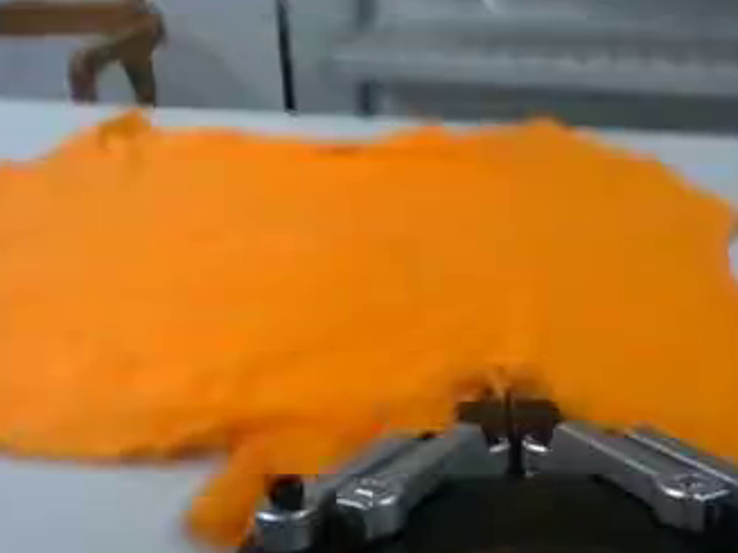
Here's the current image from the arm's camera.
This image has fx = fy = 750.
sensor-to-spot at (736,281) distance = 41.5 centimetres
the spot at (533,242) distance to camera = 47.7 centimetres
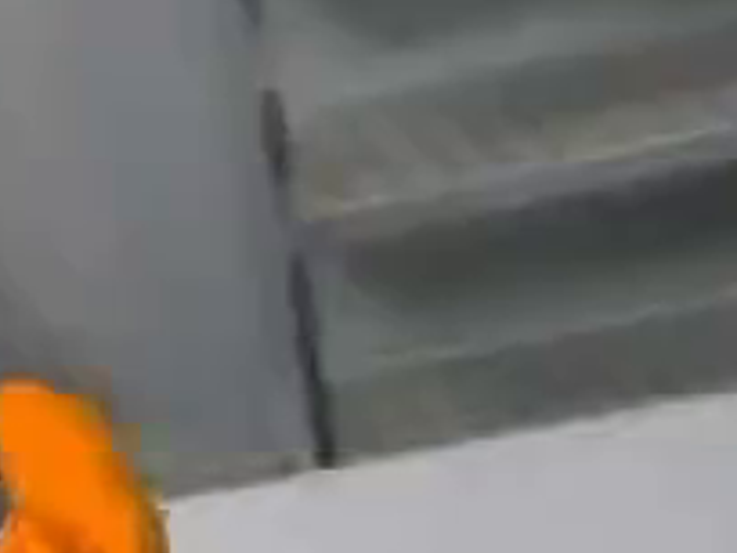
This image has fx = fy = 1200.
sensor-to-spot at (500,345) distance = 176.1 centimetres
the spot at (225,543) distance to camera = 62.9 centimetres
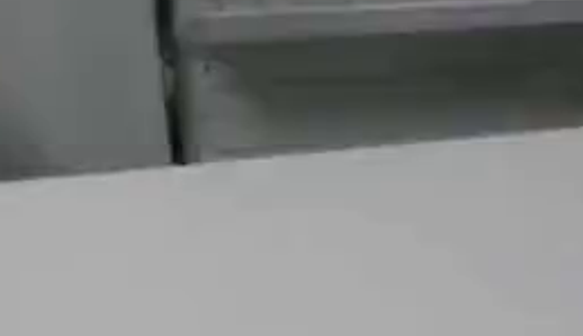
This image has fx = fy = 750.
sensor-to-spot at (28,30) distance = 154.3 centimetres
the spot at (561,43) distance to camera = 148.8 centimetres
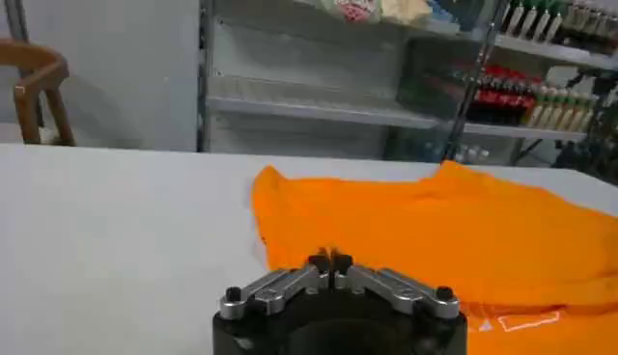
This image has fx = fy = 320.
sensor-to-spot at (265,52) distance = 136.3 centimetres
the spot at (560,295) distance to camera = 30.4 centimetres
